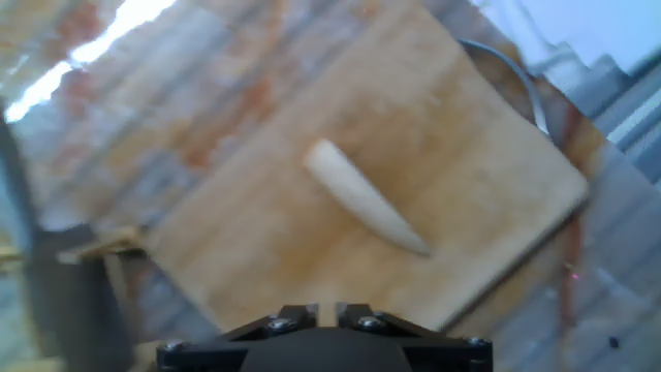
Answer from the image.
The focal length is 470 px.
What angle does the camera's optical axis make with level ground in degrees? 86 degrees
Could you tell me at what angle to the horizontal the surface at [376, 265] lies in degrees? 0 degrees
